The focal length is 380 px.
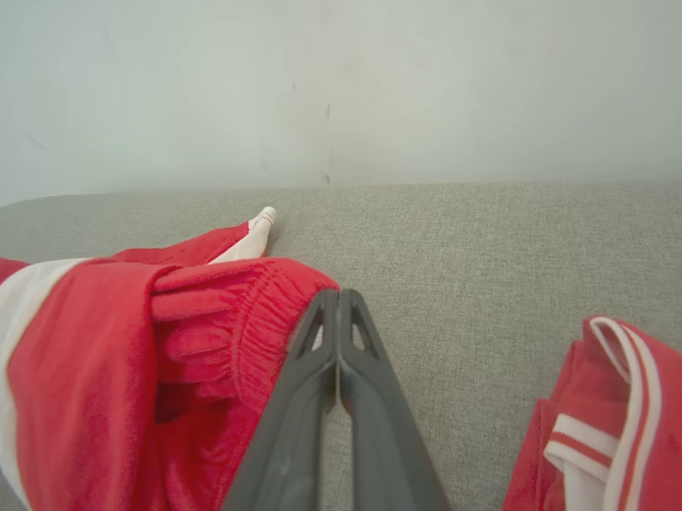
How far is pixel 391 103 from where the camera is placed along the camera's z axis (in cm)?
41.0

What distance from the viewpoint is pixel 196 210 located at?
343 millimetres

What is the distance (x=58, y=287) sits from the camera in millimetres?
139

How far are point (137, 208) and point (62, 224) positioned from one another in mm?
87

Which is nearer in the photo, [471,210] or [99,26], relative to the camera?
[471,210]

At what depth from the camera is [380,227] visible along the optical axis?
10.11 inches

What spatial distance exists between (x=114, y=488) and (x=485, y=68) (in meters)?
0.398

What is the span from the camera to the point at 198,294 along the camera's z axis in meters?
0.116

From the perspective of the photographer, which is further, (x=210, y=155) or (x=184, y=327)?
(x=210, y=155)

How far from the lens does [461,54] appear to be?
0.352 metres

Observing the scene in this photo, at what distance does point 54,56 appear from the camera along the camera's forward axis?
20.27 inches

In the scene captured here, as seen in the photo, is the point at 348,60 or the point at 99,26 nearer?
the point at 348,60

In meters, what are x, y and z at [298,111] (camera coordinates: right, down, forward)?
(-0.050, -0.170, 0.452)

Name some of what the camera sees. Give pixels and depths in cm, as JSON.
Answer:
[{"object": "cloth", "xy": [109, 347], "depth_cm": 11.7}]

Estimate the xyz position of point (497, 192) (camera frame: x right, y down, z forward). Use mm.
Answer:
(110, -45, 267)

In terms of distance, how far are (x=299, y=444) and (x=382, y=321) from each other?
0.135m

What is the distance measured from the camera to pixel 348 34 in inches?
14.74

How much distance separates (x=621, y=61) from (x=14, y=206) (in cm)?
71.0
